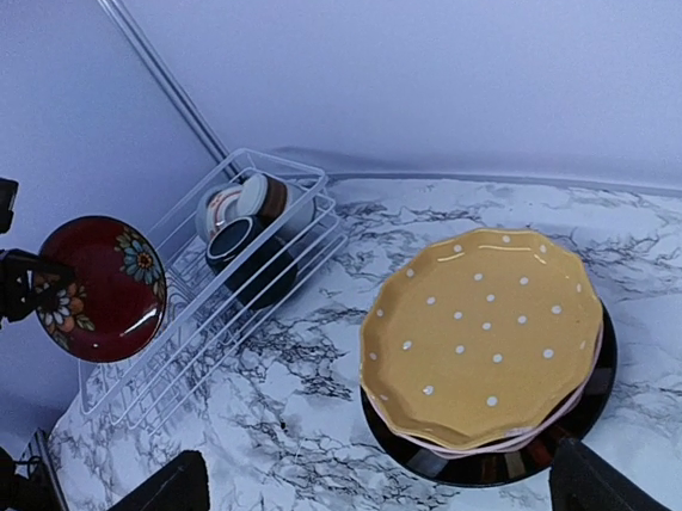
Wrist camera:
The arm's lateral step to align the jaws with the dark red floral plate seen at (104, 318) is 12in to the left.
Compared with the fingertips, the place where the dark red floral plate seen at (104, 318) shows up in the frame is higher.
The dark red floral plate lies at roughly 15in from the camera.
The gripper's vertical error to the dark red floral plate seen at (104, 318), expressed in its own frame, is 5in down.
